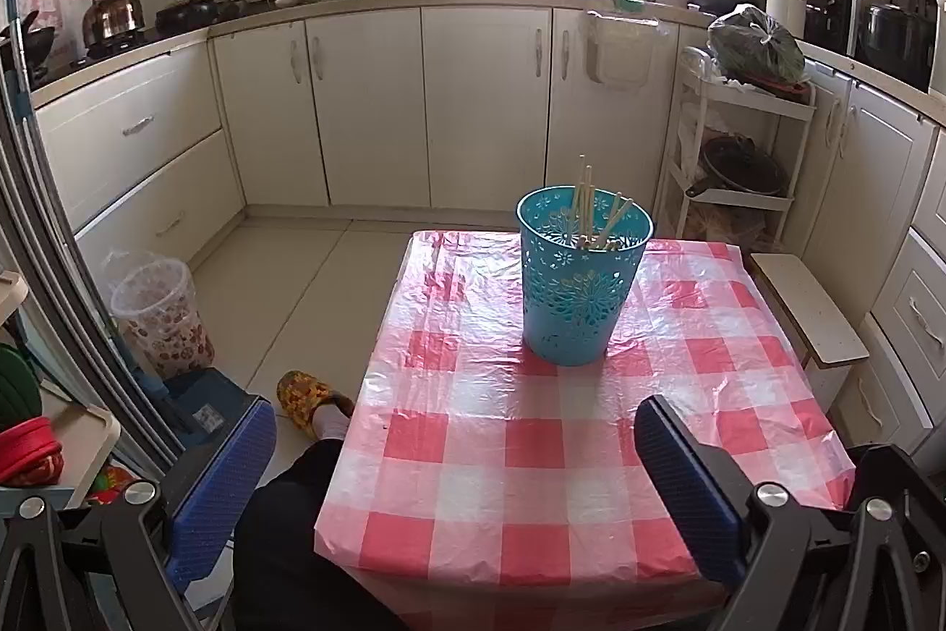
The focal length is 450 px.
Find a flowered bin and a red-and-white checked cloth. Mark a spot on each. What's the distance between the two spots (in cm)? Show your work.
Flowered bin: at (573, 289), depth ≈ 39.8 cm
Red-and-white checked cloth: at (493, 501), depth ≈ 34.0 cm
Offset in the image plane ≈ 19.3 cm
Depth offset = 39.8 - 34.0 = 5.8 cm
Straight-line distance = √(offset in the image plane² + depth offset²) = √(19.3² + 5.8²) = 20.2 cm
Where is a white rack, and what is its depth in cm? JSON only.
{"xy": [787, 135], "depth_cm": 98.7}
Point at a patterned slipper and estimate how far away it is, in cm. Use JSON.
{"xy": [301, 393], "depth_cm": 85.3}
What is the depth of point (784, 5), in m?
0.875
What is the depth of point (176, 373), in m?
0.939
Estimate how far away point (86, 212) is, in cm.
84.2
